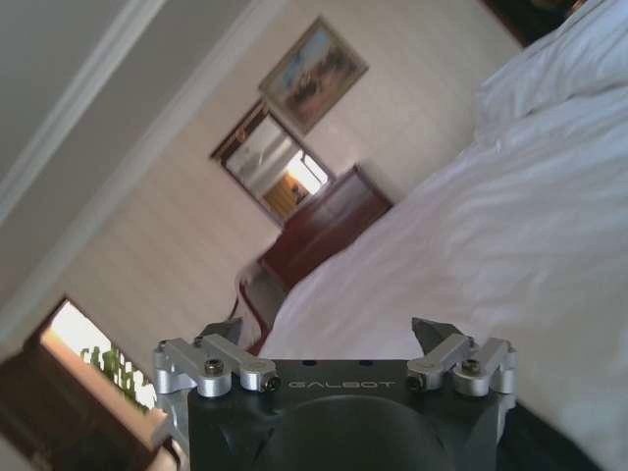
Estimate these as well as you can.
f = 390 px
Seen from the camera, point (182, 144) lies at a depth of 3.7 m.
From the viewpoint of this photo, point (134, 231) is 3.9 m away.
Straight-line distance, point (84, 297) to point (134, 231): 1.0 m.
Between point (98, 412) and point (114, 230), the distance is 2.1 m.
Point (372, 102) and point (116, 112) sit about 2.1 m from each other.
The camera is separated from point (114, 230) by 4.0 m.
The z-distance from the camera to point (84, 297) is 4.2 m.
